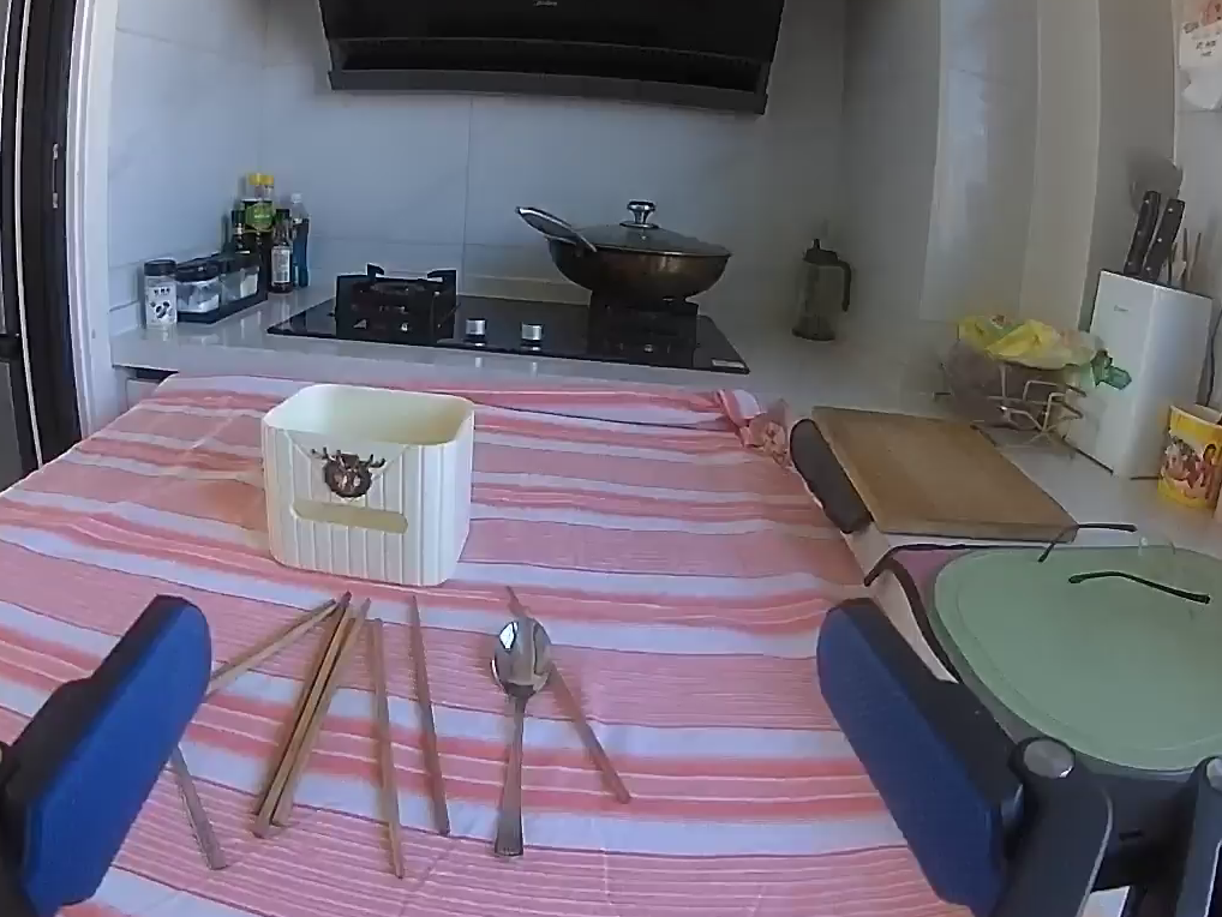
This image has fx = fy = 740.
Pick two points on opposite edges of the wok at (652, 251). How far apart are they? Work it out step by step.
True size ≈ 29.1 cm
Opposite edges: (551, 257), (724, 248)
Size in the image = √((724 − 551)² + (257 − 248)²) = 173 px
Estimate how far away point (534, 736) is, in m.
0.419
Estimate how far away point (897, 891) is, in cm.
28.0
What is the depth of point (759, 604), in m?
0.563
